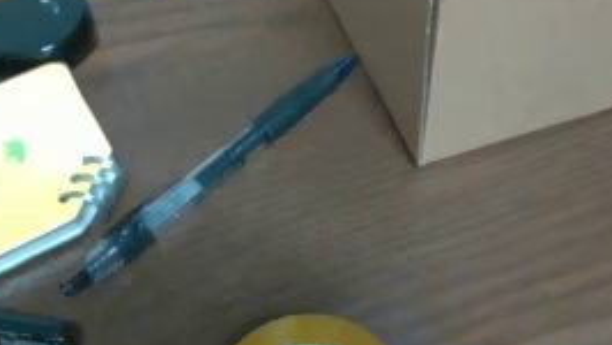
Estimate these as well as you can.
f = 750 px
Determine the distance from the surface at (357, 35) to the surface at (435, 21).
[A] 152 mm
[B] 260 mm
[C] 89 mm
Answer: [C]
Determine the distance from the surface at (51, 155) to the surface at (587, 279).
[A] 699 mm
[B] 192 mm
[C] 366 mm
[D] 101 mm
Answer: [B]
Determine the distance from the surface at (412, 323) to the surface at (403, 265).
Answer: 21 mm
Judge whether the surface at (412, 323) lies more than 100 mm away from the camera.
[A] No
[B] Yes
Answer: [B]
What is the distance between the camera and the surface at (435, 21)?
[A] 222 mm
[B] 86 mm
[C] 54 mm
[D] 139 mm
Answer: [A]
